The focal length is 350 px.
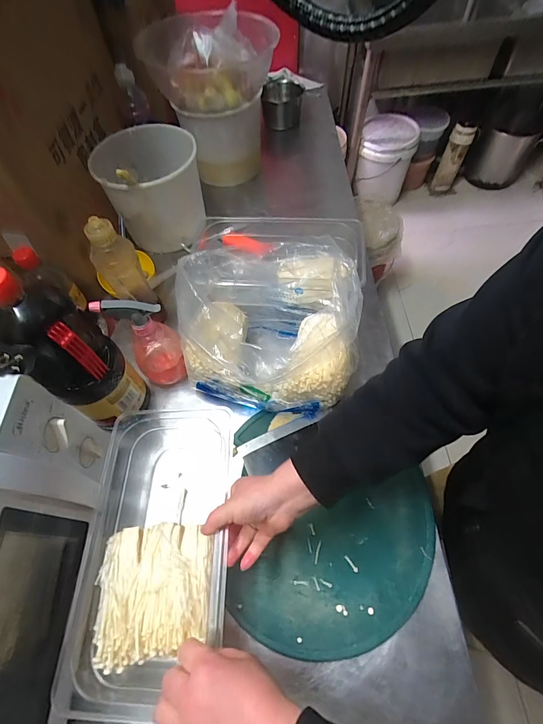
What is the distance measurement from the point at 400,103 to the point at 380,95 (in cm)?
12.3

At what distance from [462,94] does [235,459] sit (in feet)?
6.13

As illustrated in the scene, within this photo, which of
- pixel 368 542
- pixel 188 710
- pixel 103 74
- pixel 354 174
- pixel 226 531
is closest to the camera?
pixel 188 710

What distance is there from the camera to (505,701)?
561 mm

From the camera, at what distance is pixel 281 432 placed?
1.827ft

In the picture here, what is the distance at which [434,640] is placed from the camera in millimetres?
429

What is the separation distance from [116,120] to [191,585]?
988 millimetres

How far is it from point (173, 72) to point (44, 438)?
69.9cm

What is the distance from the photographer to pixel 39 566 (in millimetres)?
428

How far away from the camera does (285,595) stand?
457 mm

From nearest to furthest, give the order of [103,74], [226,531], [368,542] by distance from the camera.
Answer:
[226,531] → [368,542] → [103,74]

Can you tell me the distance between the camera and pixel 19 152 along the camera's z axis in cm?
53.6

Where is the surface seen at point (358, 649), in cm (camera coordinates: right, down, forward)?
(10.5, 35.1, 42.8)

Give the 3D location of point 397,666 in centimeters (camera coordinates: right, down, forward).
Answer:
(15.1, 36.4, 42.0)

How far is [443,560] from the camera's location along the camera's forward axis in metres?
0.47

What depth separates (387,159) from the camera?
1.68 metres

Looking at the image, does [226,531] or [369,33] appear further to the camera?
[369,33]

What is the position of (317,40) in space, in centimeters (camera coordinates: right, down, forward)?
(14.2, -98.7, 107.9)

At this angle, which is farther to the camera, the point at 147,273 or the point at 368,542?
the point at 147,273

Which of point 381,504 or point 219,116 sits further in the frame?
point 219,116

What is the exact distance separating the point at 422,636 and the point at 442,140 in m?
2.02

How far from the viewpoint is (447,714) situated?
0.39 m

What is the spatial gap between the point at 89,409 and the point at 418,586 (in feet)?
1.67
